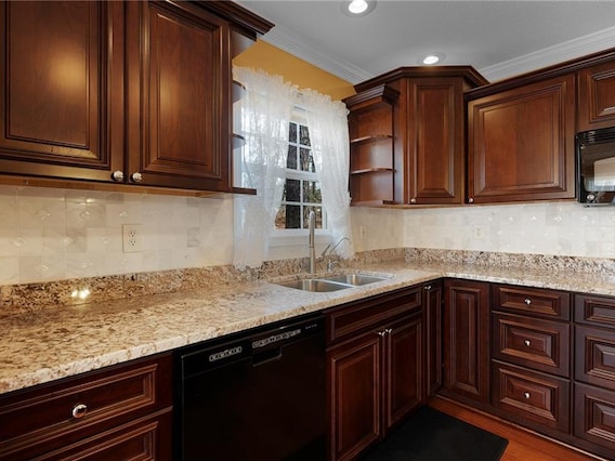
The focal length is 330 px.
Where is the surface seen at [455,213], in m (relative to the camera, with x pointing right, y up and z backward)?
(1.31, 0.15, -3.01)

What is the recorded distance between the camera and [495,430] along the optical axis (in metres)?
2.12

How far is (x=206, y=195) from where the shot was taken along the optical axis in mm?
1786

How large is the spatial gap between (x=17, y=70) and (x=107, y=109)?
0.26m

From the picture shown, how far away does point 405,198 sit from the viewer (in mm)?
2578

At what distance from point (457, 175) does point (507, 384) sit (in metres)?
1.48

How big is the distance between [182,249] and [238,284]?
1.23 feet

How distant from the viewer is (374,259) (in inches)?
116

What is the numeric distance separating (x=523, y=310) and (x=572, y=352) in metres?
0.31

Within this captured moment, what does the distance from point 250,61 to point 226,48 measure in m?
0.59

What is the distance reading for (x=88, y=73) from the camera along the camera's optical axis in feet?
3.80

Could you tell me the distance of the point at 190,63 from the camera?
1438 mm

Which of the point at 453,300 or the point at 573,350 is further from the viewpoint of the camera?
the point at 453,300

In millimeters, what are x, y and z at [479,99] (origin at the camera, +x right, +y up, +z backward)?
(1295, 994, -2556)

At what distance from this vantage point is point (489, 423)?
7.19 feet

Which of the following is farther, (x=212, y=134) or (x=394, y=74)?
(x=394, y=74)

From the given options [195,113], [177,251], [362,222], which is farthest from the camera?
[362,222]

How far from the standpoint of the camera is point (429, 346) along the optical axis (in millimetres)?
2302

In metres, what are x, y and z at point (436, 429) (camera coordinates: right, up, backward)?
(0.81, -1.25, -2.11)

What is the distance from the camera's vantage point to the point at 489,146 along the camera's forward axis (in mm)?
2510

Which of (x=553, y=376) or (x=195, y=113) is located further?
(x=553, y=376)

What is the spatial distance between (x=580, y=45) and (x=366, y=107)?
1.54 meters

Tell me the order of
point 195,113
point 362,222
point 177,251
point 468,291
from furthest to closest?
point 362,222 > point 468,291 > point 177,251 > point 195,113
